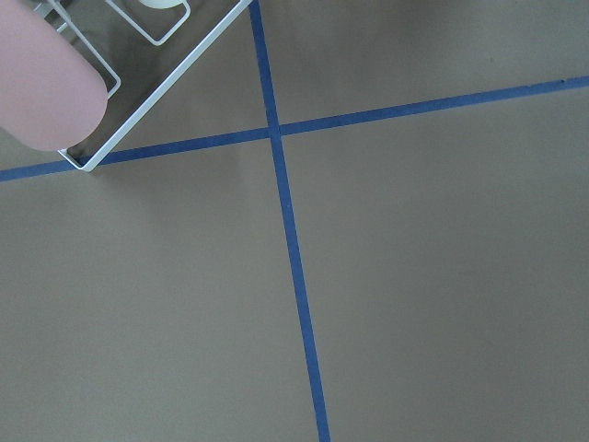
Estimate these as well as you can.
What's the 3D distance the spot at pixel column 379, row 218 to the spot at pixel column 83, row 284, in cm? 27.5
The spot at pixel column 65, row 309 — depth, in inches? 15.3
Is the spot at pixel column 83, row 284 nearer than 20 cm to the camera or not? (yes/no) No
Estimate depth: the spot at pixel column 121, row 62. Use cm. 39.3
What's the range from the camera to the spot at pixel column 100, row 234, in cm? 39.0
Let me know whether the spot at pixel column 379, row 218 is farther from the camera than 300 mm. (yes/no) Yes
